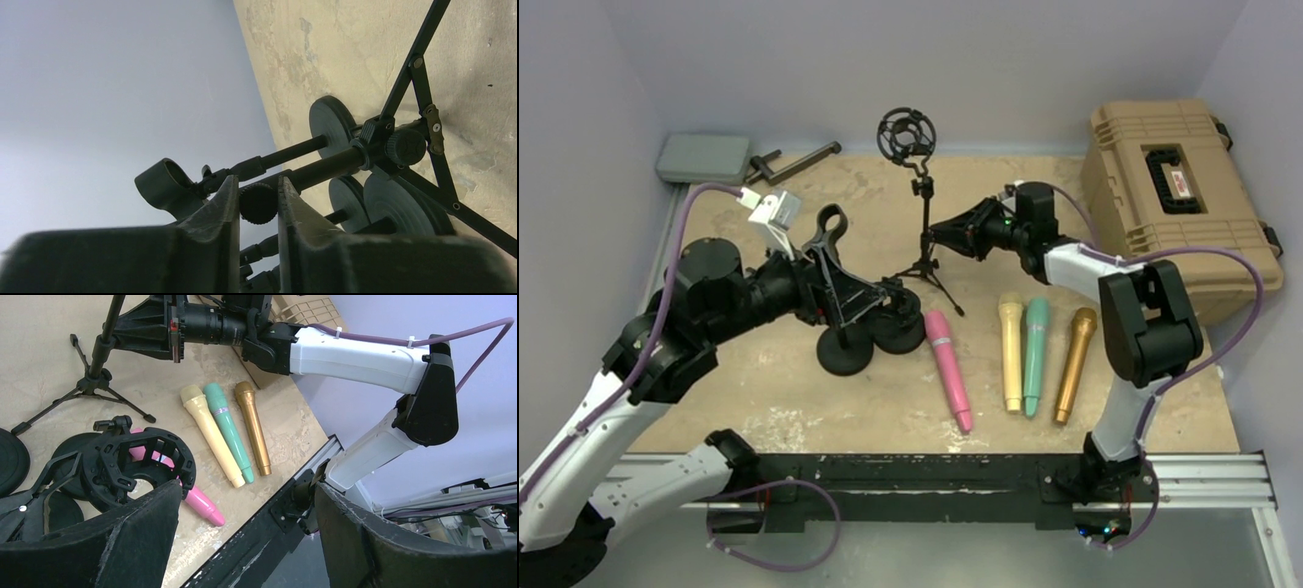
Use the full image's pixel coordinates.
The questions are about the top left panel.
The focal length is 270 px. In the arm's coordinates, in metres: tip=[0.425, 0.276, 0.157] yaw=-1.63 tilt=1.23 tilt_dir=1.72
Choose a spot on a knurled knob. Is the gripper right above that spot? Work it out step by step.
Knurled knob: pixel (259, 203)
Where the gripper would land: (388, 153)
Error right in the image ≈ 0.012 m, ignoring height (the point only appears left of the landing spot because of the viewpoint)
Error up in the image ≈ 0.026 m, ignoring height (the point only appears below the landing spot because of the viewpoint)
Image right, in the arm's axes = (cos(yaw), sin(yaw)) = (cos(-1.63), sin(-1.63)) = (-0.059, -0.998)
Image up, in the arm's axes = (-sin(yaw), cos(yaw)) = (0.998, -0.059)
Move = error right * image right + error up * image up = 0.012 * (-0.059, -0.998) + 0.026 * (0.998, -0.059) = (0.025, -0.014) m
Goal = tip + move = (0.425, 0.276) + (0.025, -0.014) = (0.450, 0.262) m
Length of the move = sqrt(0.025^2 + (-0.014)^2) = 0.029 m
Lined up (within 0.02 m)? 0.029 >= 0.02, so no
